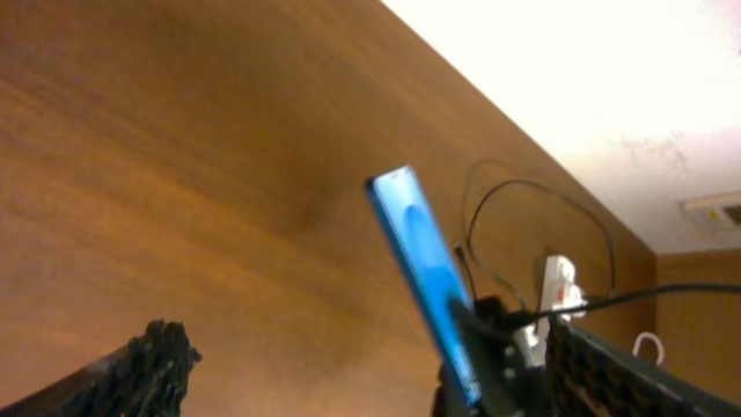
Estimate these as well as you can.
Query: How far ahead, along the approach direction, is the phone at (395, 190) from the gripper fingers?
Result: 156 mm
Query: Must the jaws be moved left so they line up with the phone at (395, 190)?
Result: no
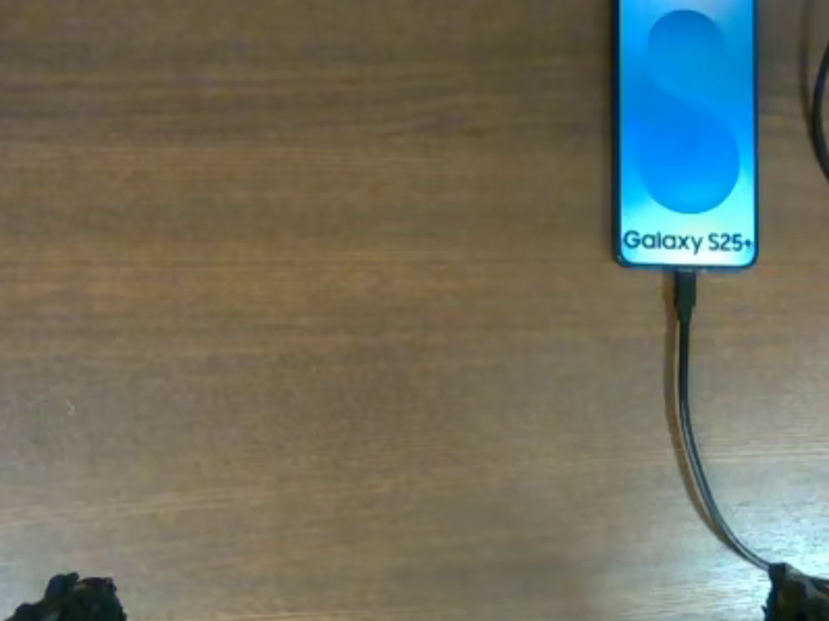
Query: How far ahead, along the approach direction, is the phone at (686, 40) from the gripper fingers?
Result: 303 mm
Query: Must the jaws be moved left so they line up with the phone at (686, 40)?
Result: no
